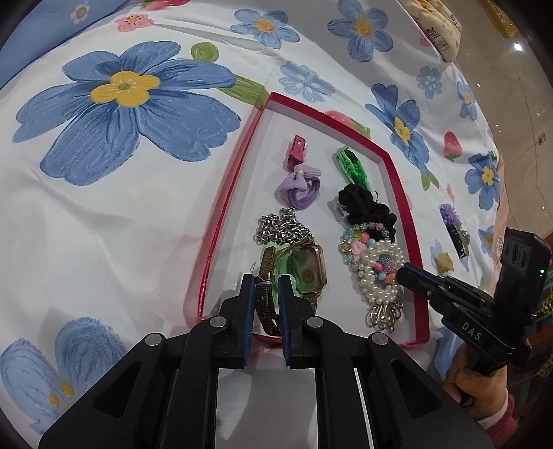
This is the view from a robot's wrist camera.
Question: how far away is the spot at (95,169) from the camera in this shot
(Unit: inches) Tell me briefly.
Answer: It's roughly 4.6 inches from the lens.

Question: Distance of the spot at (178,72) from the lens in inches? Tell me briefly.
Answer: Around 8.0 inches.

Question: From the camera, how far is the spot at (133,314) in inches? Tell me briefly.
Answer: Somewhere near 3.6 inches.

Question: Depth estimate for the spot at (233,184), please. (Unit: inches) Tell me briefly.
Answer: I'd estimate 5.8 inches.

